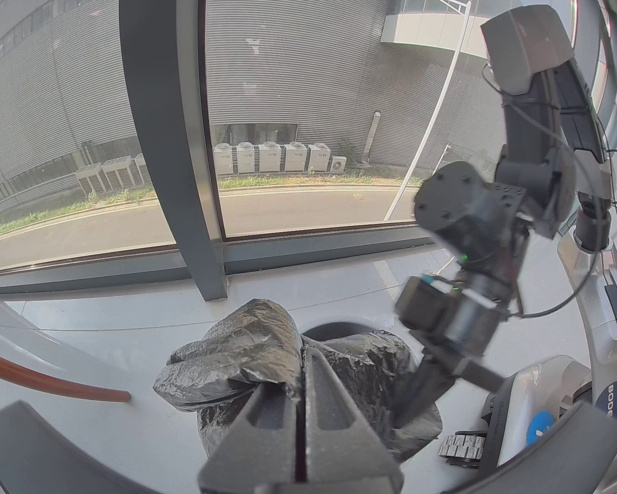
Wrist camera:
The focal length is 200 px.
i need the depth for the spot at pixel (215, 274)
A: 1535mm
B: 407mm
C: 633mm
D: 986mm
-> B
From the camera's point of view, is the spot at pixel (342, 190) or the spot at pixel (206, 290) farther away?
A: the spot at pixel (206, 290)
B: the spot at pixel (342, 190)
-> B
Who is nearer to the camera, the spot at pixel (375, 248) or the spot at pixel (355, 66)?
A: the spot at pixel (355, 66)
B: the spot at pixel (375, 248)
-> A
Judging by depth only, is the spot at pixel (431, 166) nearer to the viewer than the spot at pixel (407, 254)?
A: Yes
B: No
-> A
Determine the distance from the spot at pixel (215, 274) to the spot at pixel (375, 248).
A: 1077mm
B: 104mm
C: 494mm
D: 226mm
-> C
